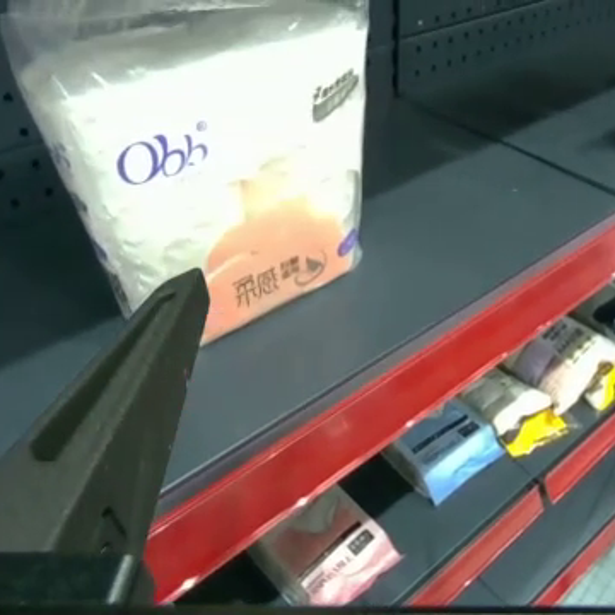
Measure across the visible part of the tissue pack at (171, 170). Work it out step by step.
Physical span ≈ 15.8 cm
Opposite edges: (58, 170), (361, 170)
Apparent span = 361 − 58 = 303 px
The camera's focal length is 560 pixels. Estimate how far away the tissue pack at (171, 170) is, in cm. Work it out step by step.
Depth = focal length × physical span ÷ apparent span = 560 × 15.8 ÷ 303 = 29.2 cm
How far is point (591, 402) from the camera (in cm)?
81.7
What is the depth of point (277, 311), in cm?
36.3
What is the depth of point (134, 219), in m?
0.272
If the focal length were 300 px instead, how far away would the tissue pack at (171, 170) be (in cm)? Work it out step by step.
Depth = focal length × physical span ÷ apparent span = 300 × 15.8 ÷ 303 = 15.6 cm
